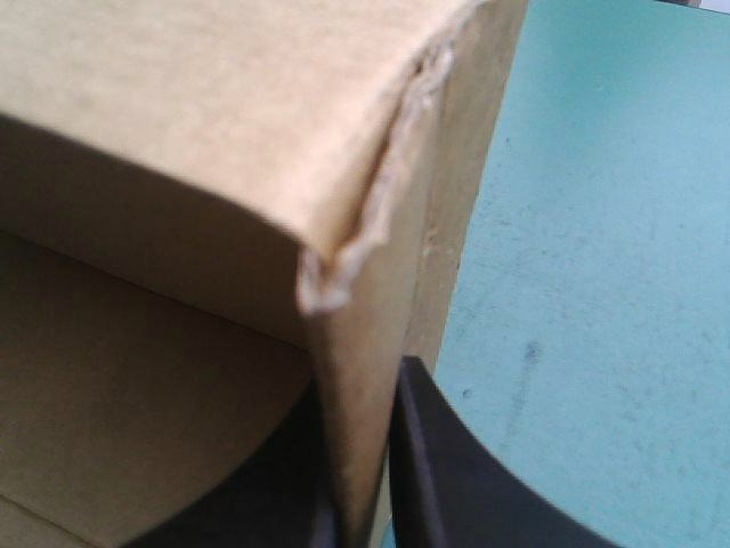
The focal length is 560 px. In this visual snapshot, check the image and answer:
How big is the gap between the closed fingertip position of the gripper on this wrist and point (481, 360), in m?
0.139

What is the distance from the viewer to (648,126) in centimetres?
35.5

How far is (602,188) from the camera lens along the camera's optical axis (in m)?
0.319

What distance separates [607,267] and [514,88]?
15.0 centimetres

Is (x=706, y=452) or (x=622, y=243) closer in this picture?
(x=706, y=452)

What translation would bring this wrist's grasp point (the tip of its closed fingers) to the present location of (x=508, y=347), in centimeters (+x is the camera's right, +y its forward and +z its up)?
(6.4, 13.2, -1.3)

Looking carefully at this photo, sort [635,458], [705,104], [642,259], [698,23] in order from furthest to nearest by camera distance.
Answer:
[698,23] → [705,104] → [642,259] → [635,458]

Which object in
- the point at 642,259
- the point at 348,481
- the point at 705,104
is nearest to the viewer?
the point at 348,481

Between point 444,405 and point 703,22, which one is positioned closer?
point 444,405

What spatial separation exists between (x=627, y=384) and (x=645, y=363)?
0.014 metres

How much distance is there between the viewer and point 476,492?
0.072 meters

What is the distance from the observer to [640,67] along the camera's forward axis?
15.59 inches

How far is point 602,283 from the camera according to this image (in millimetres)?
278

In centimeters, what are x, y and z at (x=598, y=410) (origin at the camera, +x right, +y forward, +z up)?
(9.8, 23.7, -6.8)

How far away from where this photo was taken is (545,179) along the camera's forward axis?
12.69 inches

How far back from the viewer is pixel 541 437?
22.9 cm

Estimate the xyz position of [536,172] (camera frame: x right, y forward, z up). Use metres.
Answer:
(0.100, 0.326, 0.043)

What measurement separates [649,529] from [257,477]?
19.4 cm

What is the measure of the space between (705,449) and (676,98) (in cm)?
24.1

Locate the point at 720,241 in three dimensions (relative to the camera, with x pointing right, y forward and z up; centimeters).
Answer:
(18.6, 29.6, 0.3)

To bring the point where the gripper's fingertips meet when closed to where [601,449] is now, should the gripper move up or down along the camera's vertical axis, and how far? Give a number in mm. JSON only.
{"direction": "down", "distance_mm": 48}

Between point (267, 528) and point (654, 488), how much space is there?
0.207 meters

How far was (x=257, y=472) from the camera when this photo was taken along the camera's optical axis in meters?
0.076

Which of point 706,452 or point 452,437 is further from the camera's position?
point 706,452

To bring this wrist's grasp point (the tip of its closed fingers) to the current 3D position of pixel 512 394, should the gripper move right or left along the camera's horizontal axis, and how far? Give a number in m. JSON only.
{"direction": "right", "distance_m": 0.062}

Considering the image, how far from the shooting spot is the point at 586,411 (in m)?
0.236
